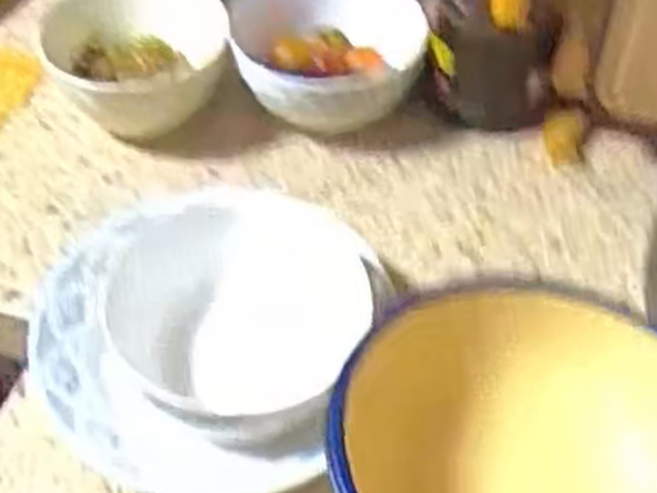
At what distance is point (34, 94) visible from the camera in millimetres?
746

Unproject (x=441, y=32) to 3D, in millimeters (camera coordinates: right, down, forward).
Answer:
(74, -140, 695)

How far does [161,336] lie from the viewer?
0.599 metres

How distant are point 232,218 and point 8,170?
0.621 feet

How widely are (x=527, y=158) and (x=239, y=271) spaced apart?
0.226 metres

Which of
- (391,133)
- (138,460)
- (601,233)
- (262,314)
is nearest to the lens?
(138,460)

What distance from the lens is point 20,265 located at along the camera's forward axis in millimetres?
643

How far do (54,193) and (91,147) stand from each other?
48 millimetres

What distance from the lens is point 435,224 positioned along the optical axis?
684 mm

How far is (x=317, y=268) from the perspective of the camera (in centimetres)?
61.2

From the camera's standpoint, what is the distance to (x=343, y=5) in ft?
2.504

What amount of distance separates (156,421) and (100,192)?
0.685 ft

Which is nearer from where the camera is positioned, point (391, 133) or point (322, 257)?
point (322, 257)

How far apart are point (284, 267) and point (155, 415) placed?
12.3 cm

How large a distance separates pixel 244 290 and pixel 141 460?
0.129 metres

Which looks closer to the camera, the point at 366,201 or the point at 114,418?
the point at 114,418

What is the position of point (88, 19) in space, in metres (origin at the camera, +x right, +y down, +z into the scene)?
(-0.176, -0.166, 0.759)

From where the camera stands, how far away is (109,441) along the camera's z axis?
0.530 m

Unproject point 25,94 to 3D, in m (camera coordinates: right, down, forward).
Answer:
(-0.219, -0.110, 0.747)

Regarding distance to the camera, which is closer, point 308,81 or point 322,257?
point 322,257

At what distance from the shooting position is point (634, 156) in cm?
70.0

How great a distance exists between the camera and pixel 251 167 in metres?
0.706

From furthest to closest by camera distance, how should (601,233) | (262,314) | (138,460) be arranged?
1. (601,233)
2. (262,314)
3. (138,460)
